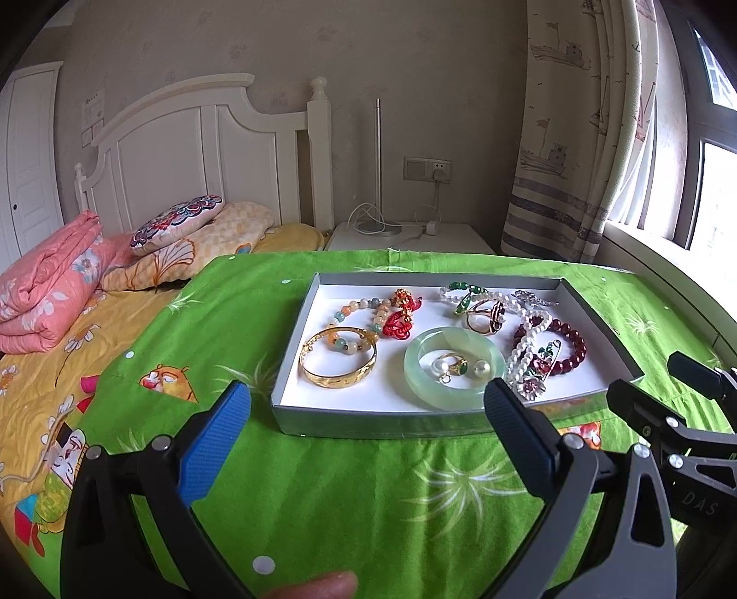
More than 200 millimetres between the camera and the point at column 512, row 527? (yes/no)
no

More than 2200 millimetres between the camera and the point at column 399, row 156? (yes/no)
no

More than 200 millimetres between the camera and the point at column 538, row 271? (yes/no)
yes

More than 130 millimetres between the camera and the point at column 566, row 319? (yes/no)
yes

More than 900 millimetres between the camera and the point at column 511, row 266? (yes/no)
no

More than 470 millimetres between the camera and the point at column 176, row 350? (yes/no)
no

